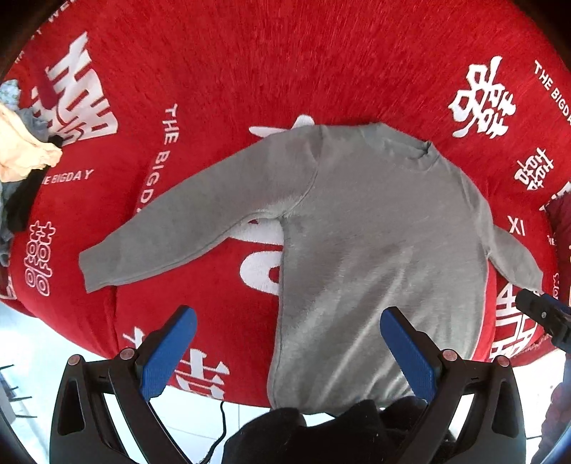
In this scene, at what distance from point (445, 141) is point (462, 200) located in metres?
0.125

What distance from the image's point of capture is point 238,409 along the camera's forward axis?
2.211ft

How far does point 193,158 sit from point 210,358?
1.077 feet

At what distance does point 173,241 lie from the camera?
292 millimetres

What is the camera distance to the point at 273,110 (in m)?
0.332

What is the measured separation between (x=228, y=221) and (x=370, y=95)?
0.301 meters

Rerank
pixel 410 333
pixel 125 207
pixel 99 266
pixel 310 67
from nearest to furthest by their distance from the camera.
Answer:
1. pixel 410 333
2. pixel 310 67
3. pixel 99 266
4. pixel 125 207

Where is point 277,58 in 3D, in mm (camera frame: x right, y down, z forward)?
(-15, -271, 240)

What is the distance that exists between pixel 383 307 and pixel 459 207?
0.273m

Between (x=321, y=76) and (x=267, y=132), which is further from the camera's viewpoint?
(x=267, y=132)

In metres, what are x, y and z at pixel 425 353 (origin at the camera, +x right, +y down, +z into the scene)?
(0.057, 0.046, 0.070)

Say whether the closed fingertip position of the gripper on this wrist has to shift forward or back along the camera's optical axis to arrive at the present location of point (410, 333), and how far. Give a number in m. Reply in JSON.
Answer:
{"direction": "back", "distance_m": 0.046}

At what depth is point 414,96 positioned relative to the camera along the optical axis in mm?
261

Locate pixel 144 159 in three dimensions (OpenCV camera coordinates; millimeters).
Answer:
(-289, -171, 356)

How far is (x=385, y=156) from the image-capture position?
0.349 meters

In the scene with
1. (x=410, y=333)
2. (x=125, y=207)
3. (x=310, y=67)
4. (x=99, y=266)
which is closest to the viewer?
(x=410, y=333)

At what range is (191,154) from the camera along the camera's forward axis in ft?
1.138

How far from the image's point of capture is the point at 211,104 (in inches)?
12.42

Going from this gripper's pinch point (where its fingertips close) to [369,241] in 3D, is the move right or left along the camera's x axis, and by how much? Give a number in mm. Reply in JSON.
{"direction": "right", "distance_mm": 117}

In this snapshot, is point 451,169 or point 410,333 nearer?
point 410,333

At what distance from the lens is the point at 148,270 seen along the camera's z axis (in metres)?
0.288

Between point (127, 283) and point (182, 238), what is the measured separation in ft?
0.433

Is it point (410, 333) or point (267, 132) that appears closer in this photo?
point (410, 333)

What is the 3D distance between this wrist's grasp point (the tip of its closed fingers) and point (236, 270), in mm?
175

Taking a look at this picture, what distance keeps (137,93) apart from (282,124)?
11.99 inches

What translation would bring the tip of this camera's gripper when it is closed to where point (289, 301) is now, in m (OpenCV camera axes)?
(0.003, 0.039, 0.141)

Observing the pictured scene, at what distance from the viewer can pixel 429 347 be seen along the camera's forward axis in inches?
2.84
